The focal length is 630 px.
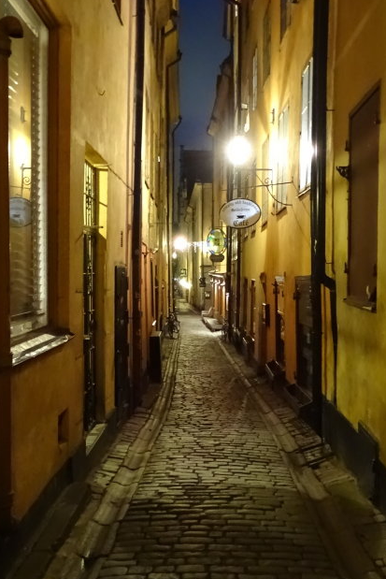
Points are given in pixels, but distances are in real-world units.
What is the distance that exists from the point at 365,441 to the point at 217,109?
28.8 meters

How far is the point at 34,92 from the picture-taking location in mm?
5930

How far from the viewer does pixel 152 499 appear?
21.6ft

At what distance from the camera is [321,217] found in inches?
348

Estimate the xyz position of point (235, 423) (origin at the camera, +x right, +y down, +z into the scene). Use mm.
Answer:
(706, 2238, 10536)

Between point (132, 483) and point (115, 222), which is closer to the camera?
point (132, 483)

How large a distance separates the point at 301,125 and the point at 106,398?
18.8 feet

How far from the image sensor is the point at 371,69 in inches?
262

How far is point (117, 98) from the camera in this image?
9626mm

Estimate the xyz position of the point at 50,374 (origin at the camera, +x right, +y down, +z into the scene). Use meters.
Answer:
(-1.28, 0.77, 5.71)

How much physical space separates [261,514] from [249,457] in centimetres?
216

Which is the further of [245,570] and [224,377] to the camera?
[224,377]

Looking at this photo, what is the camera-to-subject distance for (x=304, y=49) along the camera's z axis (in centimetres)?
1055

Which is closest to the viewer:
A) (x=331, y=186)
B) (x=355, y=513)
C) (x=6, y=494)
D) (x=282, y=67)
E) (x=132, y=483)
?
(x=6, y=494)

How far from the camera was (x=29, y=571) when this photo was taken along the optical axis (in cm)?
465

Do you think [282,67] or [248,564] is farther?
[282,67]

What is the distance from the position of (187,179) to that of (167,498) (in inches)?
2437

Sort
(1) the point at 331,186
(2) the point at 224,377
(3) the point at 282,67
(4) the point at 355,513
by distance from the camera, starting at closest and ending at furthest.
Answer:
(4) the point at 355,513
(1) the point at 331,186
(3) the point at 282,67
(2) the point at 224,377

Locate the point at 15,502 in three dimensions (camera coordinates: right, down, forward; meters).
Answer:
(-1.30, 1.56, 4.64)

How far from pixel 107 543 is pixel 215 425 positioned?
5.04 metres

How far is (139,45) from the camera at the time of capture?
461 inches

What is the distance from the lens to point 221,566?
4955 millimetres

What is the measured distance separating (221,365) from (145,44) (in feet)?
30.2
